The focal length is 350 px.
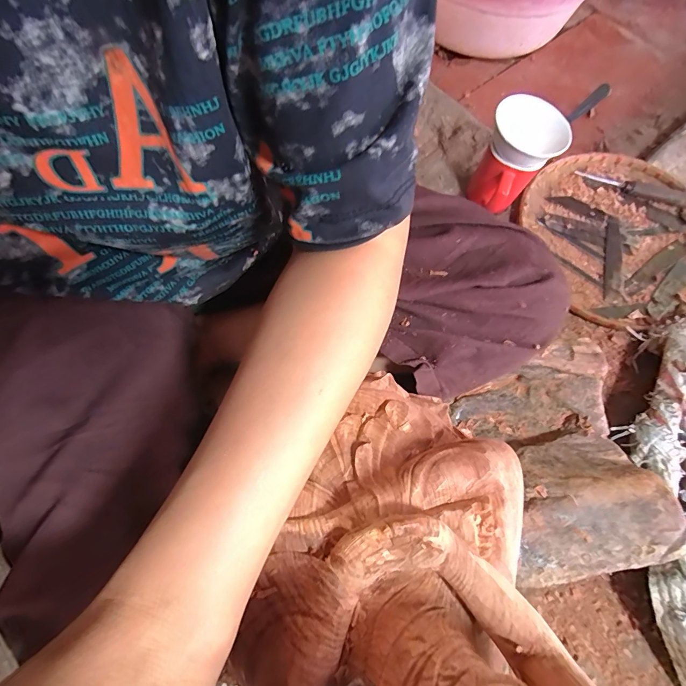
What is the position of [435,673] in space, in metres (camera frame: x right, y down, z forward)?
(0.037, 0.132, 0.139)

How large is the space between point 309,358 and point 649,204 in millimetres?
668

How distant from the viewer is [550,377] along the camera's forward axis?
37.2 cm

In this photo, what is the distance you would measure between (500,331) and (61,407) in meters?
0.313

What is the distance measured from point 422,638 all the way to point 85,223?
0.285 metres

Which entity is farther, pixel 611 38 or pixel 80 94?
pixel 611 38

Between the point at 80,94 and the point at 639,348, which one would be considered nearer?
the point at 80,94

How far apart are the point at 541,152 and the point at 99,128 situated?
1.493 feet

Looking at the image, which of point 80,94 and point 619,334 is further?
point 619,334

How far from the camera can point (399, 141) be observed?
6.24 inches

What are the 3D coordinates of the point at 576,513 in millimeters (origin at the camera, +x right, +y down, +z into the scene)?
(199, 145, 296)

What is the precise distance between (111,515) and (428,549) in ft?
0.569

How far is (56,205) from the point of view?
197 mm

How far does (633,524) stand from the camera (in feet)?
0.961

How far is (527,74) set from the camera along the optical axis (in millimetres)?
718

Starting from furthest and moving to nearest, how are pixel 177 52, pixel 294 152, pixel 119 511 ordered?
pixel 119 511
pixel 294 152
pixel 177 52

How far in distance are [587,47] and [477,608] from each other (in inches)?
42.78

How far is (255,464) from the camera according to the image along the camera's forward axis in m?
0.144

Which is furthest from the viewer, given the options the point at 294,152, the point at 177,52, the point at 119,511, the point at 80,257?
the point at 80,257

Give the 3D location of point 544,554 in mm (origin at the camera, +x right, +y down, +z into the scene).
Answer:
(167, 175, 288)

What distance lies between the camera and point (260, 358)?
0.173 meters

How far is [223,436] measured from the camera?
0.153 m

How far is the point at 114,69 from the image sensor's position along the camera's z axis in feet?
0.531
